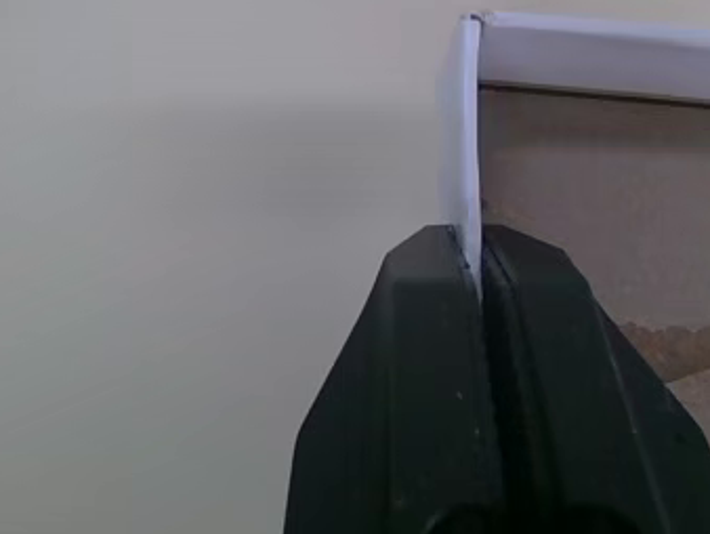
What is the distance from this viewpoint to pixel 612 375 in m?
0.066

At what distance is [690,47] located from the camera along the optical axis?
0.102 metres

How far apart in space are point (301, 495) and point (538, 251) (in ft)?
0.119

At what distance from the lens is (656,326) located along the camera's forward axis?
108 mm

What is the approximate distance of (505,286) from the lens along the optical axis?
7.6cm

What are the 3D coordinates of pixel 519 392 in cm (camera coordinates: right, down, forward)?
(1.3, 1.0, 6.6)

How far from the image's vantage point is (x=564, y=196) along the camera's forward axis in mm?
109

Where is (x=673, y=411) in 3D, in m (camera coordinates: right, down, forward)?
(0.025, 0.011, 0.066)

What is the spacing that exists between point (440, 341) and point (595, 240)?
0.157 ft

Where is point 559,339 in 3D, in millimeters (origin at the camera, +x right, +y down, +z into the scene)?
(17, 6, 69)

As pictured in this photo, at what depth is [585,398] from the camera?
0.065 metres

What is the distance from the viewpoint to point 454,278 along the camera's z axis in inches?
3.05

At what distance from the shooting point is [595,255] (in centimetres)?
10.9

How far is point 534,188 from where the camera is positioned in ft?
0.352
